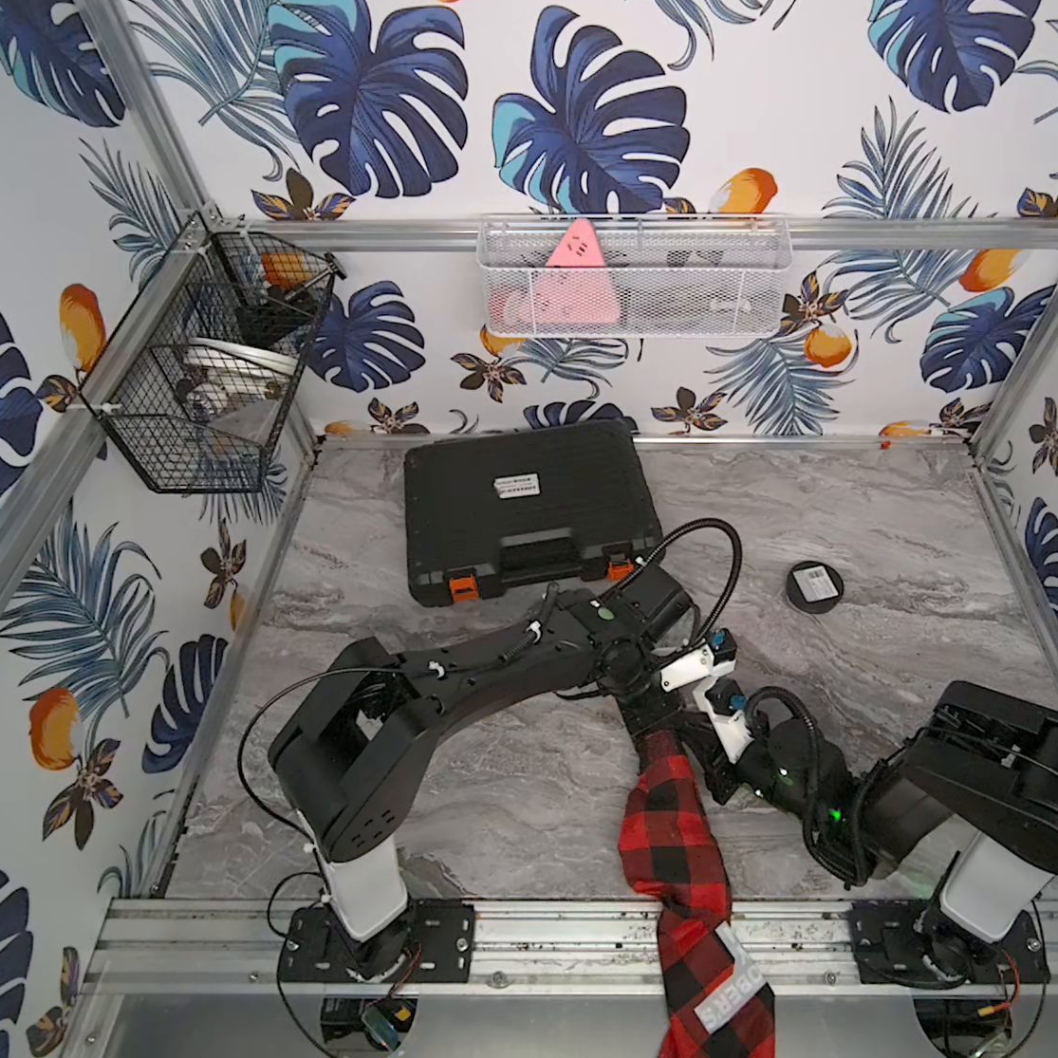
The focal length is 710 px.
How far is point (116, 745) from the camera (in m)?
0.80
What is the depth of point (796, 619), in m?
1.02
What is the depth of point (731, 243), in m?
0.95
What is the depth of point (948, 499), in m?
1.17
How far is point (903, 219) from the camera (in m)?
0.95
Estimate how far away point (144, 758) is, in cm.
84.6
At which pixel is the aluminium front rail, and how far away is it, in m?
(139, 947), 0.772 m
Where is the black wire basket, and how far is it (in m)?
(192, 391), 0.851 m
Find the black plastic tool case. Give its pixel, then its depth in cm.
(488, 516), 107.3 cm
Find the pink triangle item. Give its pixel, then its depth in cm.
(576, 280), 93.9 cm
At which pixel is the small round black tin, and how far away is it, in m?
(815, 587), 1.032 m
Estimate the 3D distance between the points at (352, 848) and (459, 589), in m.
0.53
